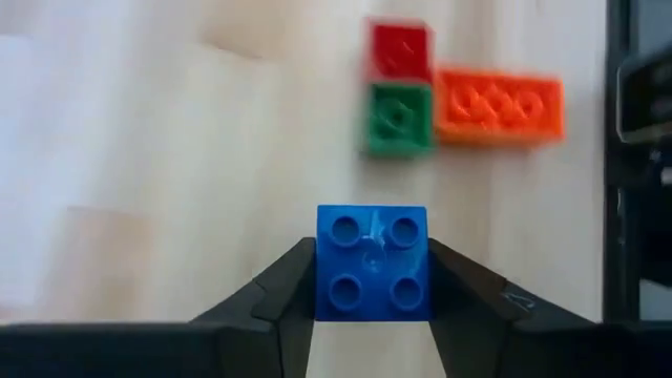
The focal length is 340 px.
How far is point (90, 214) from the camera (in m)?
0.16
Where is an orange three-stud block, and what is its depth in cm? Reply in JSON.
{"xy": [498, 109], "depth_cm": 16.4}
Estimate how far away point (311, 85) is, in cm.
17.9
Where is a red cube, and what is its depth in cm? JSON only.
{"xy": [400, 38], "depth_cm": 16.3}
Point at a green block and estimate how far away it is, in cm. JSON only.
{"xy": [400, 101], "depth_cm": 15.8}
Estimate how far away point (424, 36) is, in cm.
16.3
